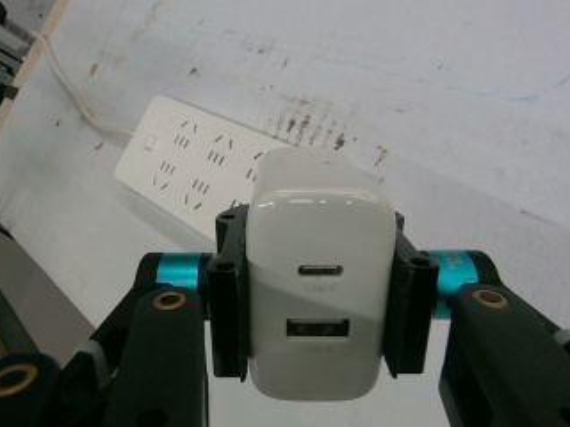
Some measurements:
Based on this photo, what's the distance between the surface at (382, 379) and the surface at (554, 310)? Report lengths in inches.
3.9 in.

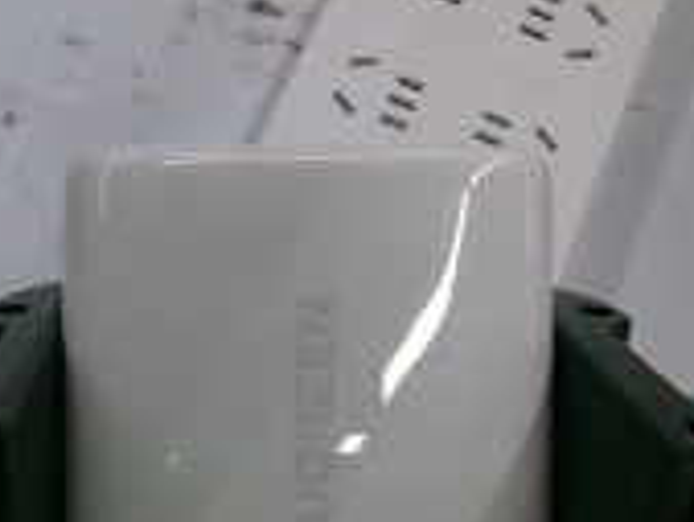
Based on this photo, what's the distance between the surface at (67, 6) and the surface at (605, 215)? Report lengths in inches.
6.9 in.

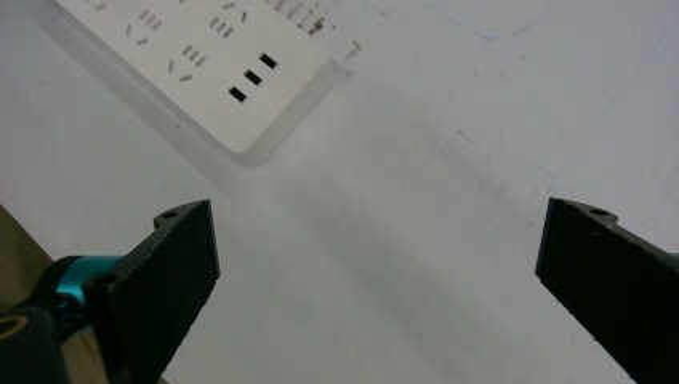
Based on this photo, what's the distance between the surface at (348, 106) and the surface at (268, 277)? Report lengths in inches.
4.8 in.

